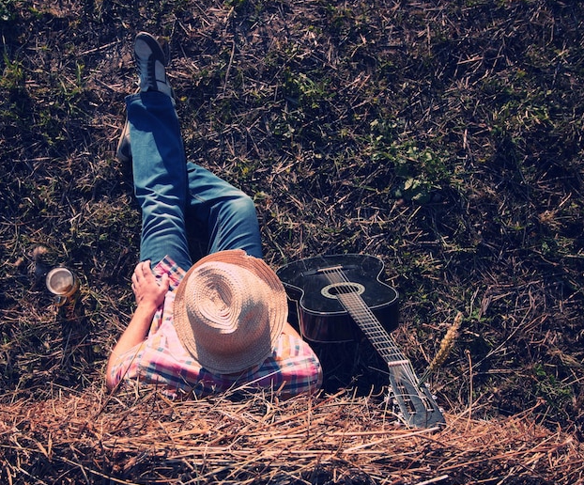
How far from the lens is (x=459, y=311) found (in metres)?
4.25

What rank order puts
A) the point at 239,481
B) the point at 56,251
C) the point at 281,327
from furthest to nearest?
the point at 56,251
the point at 281,327
the point at 239,481

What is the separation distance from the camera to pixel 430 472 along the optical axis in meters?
2.67

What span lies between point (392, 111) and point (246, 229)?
1.73 meters

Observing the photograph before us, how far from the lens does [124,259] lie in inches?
168

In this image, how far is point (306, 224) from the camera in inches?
172

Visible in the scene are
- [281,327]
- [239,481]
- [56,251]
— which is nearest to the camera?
[239,481]

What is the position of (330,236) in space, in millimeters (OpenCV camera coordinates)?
(333, -53, 4359)

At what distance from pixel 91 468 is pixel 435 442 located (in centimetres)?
185

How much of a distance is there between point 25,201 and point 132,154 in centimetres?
105

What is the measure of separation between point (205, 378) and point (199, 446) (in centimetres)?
55

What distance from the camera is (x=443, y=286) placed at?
14.1ft

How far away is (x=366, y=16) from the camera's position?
4549 millimetres

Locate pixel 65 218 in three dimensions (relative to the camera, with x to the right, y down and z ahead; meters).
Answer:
(-1.96, -0.21, 4.30)

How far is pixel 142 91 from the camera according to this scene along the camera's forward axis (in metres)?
4.23

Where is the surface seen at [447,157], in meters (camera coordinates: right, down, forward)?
(1.38, -0.76, 4.43)

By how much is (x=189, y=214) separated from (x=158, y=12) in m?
1.87

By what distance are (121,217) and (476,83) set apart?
11.1ft

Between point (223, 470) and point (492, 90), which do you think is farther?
point (492, 90)

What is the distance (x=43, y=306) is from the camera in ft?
13.7

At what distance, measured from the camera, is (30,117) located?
172 inches

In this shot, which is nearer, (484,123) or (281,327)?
(281,327)

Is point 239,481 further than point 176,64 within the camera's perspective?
No
